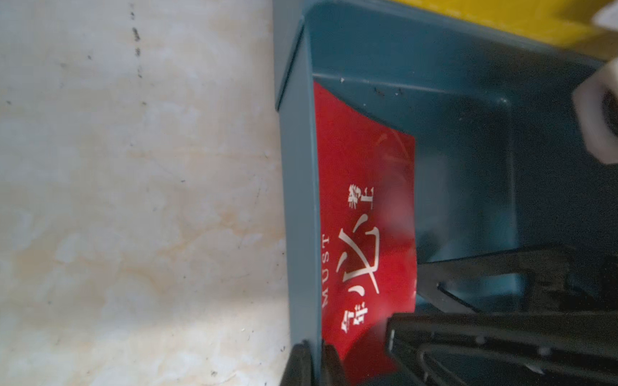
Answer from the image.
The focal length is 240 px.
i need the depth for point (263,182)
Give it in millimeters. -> 132
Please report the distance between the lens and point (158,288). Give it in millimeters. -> 111
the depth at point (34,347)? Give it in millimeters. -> 95
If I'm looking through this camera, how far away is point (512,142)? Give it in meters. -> 0.173
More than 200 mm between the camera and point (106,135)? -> No.
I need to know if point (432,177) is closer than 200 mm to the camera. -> Yes.
